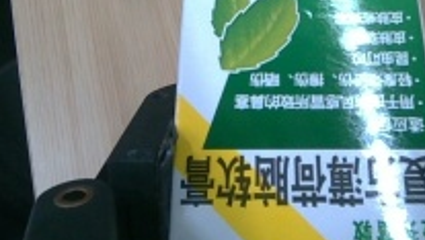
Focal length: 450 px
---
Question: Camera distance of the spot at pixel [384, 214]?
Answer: Around 7.4 cm.

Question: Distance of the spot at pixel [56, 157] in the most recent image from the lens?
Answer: Around 18.6 cm.

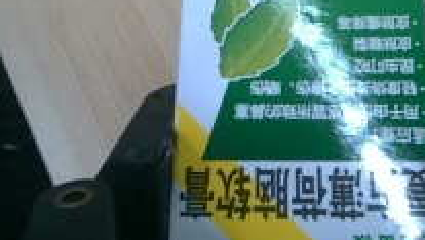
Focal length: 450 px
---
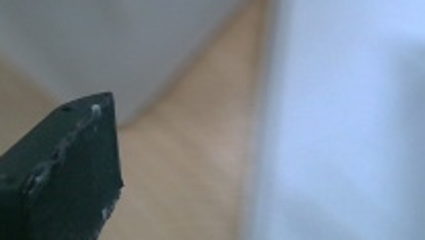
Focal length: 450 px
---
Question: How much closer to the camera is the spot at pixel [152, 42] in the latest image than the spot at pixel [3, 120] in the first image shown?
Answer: 9.7 cm.

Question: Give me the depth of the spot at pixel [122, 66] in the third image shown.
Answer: Around 18.0 cm.

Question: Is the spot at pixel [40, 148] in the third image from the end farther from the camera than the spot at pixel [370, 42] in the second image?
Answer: Yep.

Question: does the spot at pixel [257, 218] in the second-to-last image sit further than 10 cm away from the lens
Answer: Nope.

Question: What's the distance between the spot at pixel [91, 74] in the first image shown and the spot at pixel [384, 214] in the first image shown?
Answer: Around 15.1 cm.

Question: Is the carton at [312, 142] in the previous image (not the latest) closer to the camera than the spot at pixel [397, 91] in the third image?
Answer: Yep.

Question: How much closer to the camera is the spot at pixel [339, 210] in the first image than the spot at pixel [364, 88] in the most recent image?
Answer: 12.9 cm.

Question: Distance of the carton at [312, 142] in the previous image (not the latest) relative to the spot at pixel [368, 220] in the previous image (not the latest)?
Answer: Around 1.6 cm.

